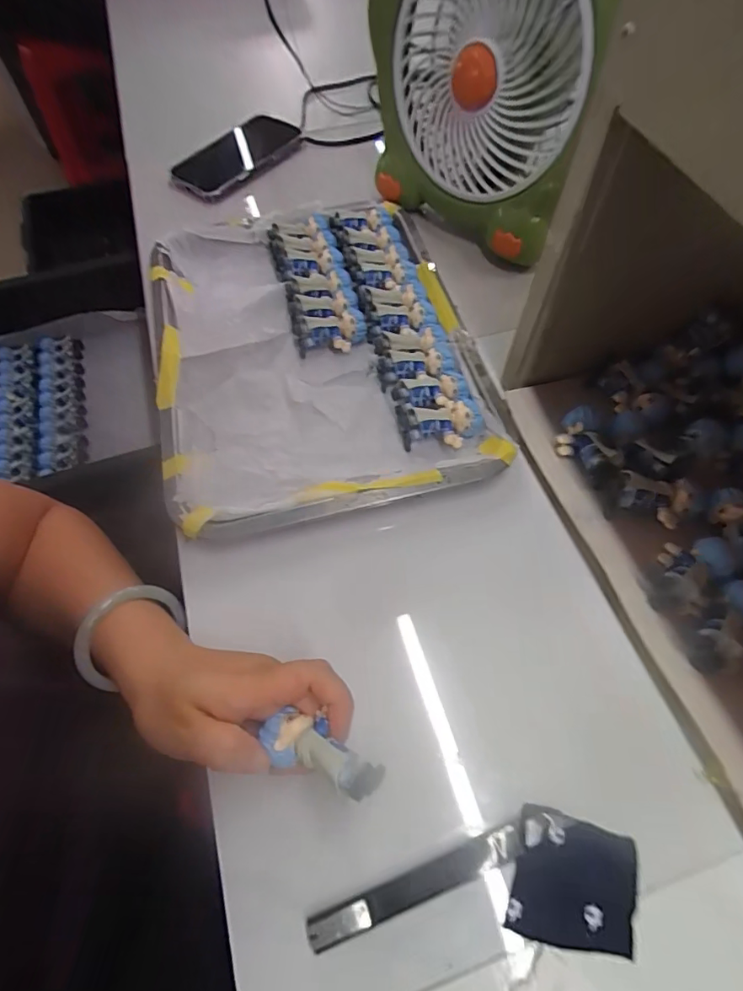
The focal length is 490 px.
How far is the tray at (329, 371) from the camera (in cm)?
41.9
